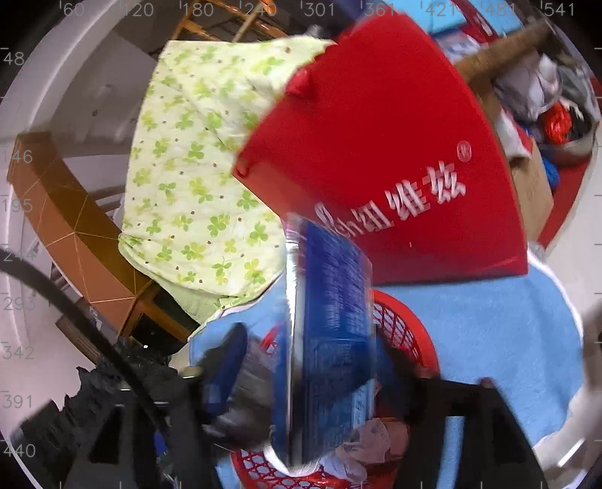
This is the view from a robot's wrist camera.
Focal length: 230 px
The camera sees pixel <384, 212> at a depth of 23.0 cm.
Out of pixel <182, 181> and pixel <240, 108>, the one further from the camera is pixel <182, 181>.
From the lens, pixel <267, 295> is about 85.7 cm away.
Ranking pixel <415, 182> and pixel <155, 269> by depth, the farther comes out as pixel <155, 269>.
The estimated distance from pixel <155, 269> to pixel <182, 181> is 49.2 cm.
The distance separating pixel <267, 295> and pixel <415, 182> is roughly 73.8 cm.
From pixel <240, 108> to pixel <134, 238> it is 99.7 cm.
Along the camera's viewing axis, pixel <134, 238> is 108.8 cm out.
